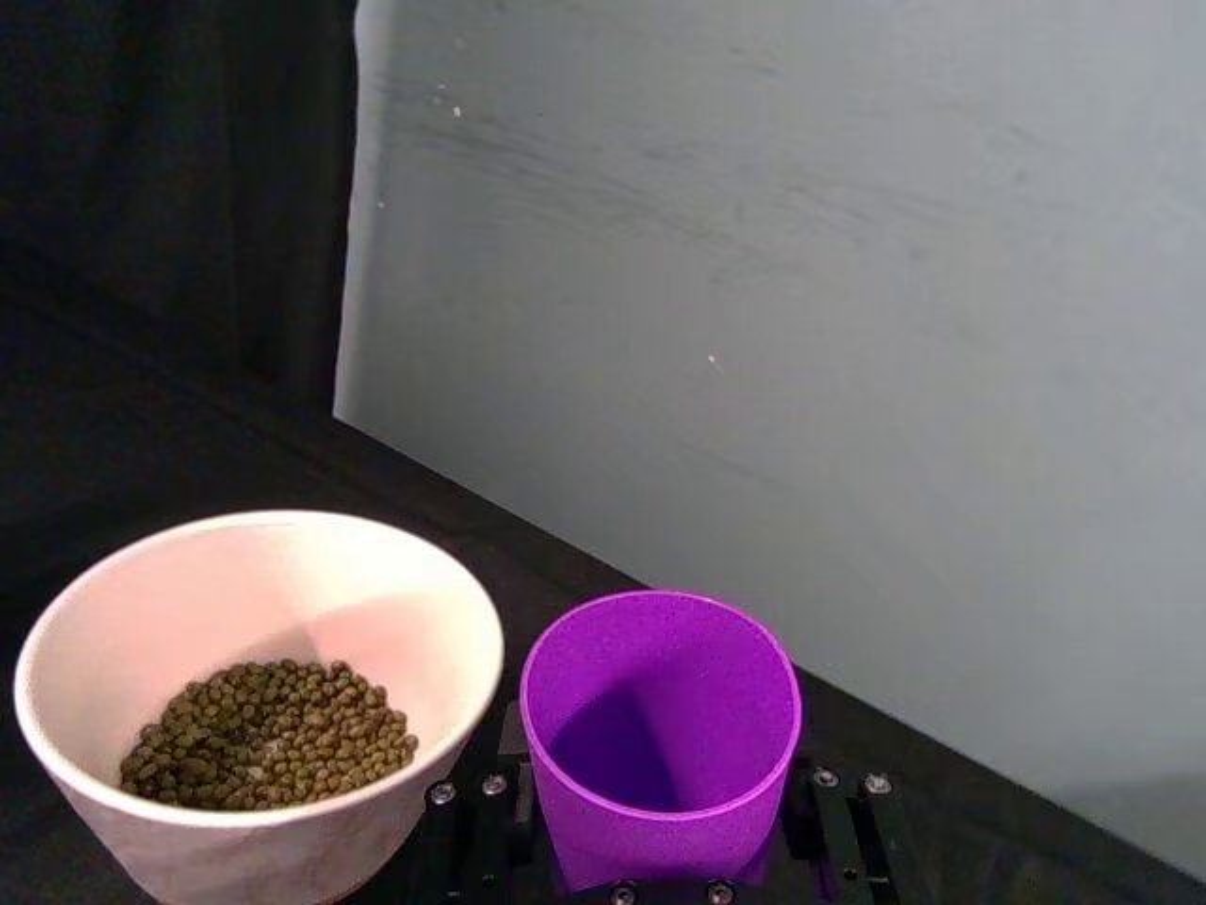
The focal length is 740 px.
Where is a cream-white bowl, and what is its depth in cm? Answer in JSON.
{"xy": [281, 566], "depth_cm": 27.9}
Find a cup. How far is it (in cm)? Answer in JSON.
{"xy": [658, 726], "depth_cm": 16.7}
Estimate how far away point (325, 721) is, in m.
0.270
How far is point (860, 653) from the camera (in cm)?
70.5
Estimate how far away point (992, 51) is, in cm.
51.5
